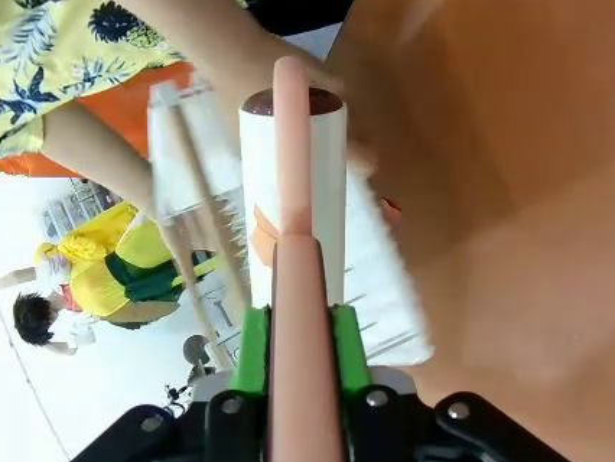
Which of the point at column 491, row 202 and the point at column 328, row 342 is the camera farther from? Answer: the point at column 491, row 202
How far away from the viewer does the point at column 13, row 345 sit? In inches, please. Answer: about 163.3in
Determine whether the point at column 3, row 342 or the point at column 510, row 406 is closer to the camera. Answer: the point at column 510, row 406
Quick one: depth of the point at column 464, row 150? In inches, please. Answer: about 19.2in
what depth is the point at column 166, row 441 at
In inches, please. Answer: about 4.0in
